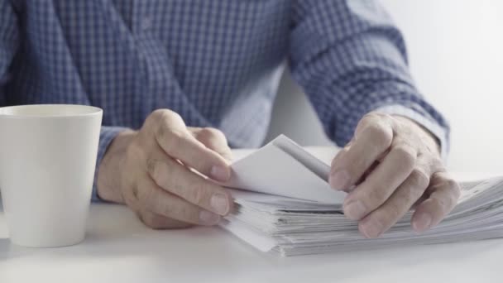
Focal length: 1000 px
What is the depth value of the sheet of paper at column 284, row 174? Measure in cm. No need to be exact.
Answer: About 83 centimeters
